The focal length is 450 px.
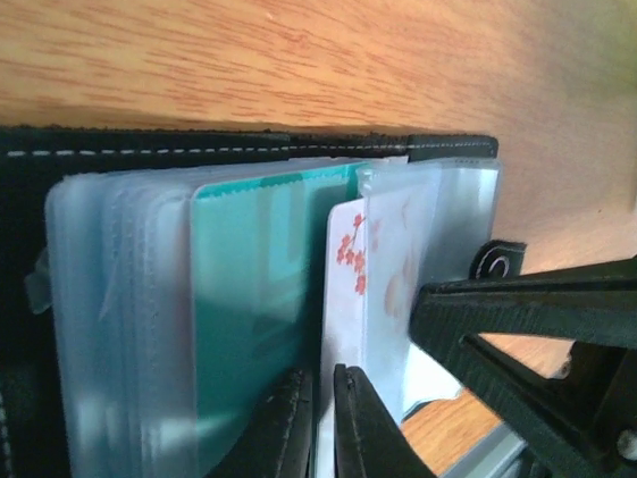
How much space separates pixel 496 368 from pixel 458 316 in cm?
2.2

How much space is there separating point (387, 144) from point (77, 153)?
7.6 cm

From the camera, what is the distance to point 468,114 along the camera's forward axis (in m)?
0.147

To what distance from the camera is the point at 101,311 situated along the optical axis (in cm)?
6.3

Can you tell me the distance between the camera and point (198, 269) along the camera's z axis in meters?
0.067

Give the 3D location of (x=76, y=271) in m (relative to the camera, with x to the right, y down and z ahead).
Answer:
(-0.033, 0.005, 0.061)

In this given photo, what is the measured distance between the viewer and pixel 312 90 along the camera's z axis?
3.81 inches

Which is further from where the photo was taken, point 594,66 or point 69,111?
point 594,66

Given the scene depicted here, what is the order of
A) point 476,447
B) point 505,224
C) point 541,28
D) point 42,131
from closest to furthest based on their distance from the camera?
point 42,131
point 541,28
point 505,224
point 476,447

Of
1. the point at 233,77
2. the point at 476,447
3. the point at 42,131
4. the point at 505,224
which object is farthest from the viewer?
the point at 476,447

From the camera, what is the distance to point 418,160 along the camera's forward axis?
5.05 inches

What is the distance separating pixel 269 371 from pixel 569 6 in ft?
0.638

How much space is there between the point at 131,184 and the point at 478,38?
12.3 centimetres

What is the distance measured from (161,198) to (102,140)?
0.015 metres

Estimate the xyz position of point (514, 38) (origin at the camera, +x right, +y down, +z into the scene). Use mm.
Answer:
(70, -72, 156)

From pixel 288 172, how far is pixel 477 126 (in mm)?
99

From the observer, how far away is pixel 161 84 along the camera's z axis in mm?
73

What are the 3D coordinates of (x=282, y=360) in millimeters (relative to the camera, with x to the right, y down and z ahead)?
(-7, 24, 90)

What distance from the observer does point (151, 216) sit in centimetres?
6.1

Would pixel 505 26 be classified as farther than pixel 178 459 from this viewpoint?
Yes

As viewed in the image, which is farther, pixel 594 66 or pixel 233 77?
pixel 594 66

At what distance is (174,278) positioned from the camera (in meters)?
0.065

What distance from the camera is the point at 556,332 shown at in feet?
0.386
